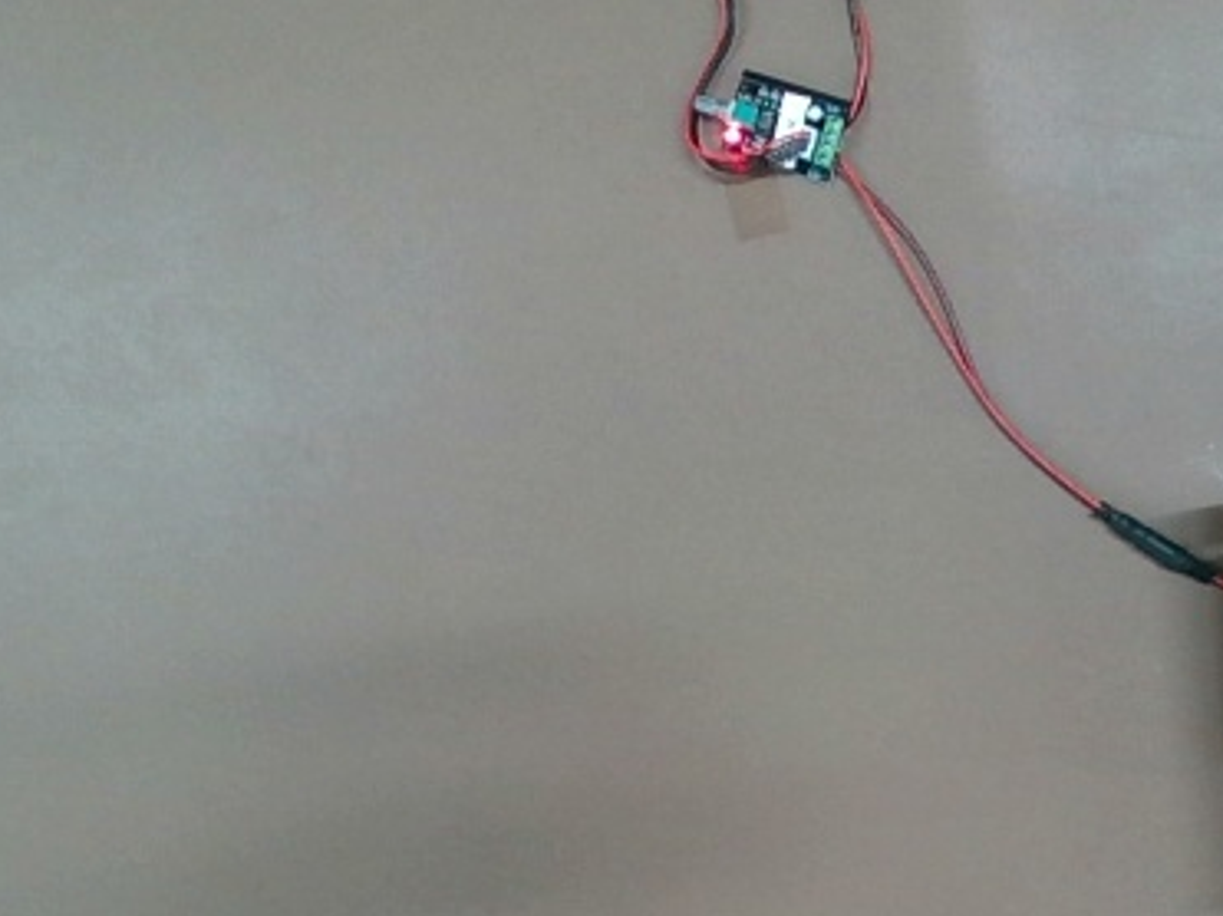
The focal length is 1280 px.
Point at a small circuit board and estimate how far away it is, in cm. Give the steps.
Location: (789, 126)
Edge pixels: (718, 106), (841, 143)
Apparent span = √((841 - 718)² + (143 - 106)²) = 128 px
True span ≈ 5.5 cm
Depth = focal length · true span / apparent span = 1280 · 5.5 / 128 = 55.0 cm
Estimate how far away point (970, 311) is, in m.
0.560
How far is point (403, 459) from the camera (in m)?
0.588
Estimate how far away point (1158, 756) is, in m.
0.585
